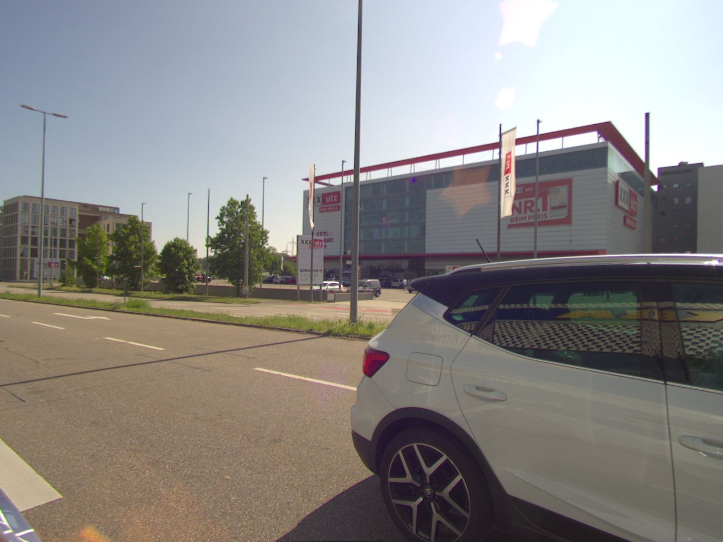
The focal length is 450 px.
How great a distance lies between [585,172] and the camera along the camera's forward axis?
261ft

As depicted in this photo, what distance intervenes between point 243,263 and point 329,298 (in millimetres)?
9166

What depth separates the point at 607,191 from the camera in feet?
257

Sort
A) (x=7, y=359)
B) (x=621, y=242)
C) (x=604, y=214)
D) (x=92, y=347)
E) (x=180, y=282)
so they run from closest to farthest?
(x=621, y=242) < (x=7, y=359) < (x=92, y=347) < (x=180, y=282) < (x=604, y=214)

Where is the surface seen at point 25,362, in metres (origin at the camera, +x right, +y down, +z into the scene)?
(-5.88, 1.55, 7.67)

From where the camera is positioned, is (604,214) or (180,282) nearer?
(180,282)

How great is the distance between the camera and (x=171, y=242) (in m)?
53.6

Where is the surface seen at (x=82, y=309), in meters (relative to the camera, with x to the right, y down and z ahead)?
(-13.50, 1.79, 21.23)

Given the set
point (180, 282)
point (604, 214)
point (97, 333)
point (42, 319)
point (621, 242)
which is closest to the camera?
point (621, 242)

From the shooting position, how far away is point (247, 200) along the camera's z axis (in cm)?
4289

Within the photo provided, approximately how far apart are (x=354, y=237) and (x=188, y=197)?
59404 millimetres

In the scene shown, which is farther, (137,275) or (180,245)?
(137,275)

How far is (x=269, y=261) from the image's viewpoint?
154 feet

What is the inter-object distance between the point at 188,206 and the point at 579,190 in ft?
214

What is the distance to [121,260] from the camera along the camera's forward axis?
61741mm

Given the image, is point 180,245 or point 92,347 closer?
point 92,347

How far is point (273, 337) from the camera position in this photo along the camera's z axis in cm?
1091

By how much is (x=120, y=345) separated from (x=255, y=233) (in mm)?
36028

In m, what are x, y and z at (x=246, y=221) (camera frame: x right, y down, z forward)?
(-11.93, -4.94, 46.17)

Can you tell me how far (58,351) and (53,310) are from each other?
14.8 meters

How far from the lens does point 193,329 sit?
12.7 m

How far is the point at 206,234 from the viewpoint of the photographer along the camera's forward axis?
48.1 m

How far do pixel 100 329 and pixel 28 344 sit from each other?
290cm
